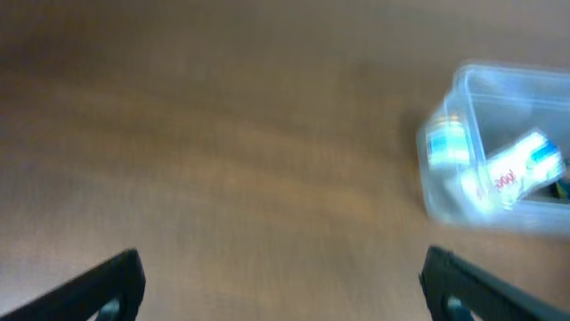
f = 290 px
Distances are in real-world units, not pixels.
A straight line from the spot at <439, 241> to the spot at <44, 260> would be 369 mm long.
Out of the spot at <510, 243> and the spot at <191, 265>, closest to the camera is the spot at <191, 265>.
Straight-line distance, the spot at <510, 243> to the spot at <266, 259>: 255 mm.
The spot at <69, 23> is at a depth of 356 mm.
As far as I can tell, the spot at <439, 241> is 292 mm from the camera.
